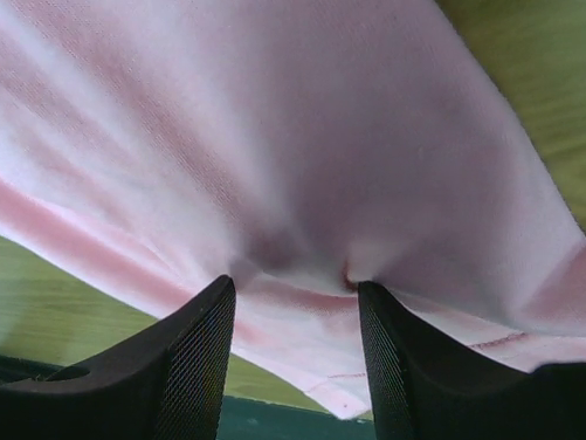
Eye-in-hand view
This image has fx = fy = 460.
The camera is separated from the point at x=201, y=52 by 93 mm.
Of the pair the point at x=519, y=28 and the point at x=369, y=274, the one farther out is the point at x=369, y=274.
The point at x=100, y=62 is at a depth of 104 mm.
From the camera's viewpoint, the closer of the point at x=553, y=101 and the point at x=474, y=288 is the point at x=553, y=101.
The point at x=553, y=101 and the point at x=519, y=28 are 16 mm apart.
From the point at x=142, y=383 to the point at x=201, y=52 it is 63 mm.
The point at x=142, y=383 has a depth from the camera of 72 mm.
